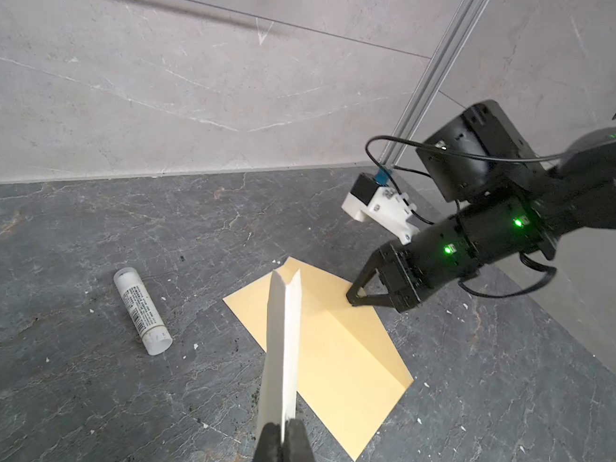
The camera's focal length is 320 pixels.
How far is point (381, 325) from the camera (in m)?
0.45
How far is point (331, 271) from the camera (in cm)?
48.7
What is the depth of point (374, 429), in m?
0.34
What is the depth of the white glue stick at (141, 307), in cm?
34.8
